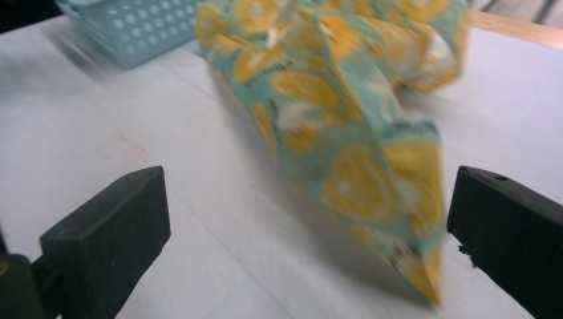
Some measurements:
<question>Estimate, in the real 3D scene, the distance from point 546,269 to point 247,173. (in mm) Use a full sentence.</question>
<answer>A straight line from point 546,269 to point 247,173 would be 187 mm long.</answer>
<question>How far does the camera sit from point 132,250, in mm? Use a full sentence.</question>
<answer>Measured from the camera, point 132,250 is 71 mm away.</answer>
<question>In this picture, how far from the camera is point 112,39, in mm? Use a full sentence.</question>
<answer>Point 112,39 appears at a camera distance of 318 mm.</answer>
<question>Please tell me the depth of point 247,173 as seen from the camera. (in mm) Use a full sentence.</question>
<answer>Point 247,173 has a depth from the camera of 229 mm.</answer>
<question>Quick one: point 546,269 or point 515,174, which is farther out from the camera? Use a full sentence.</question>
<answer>Looking at point 515,174 and point 546,269, the one further back is point 515,174.</answer>
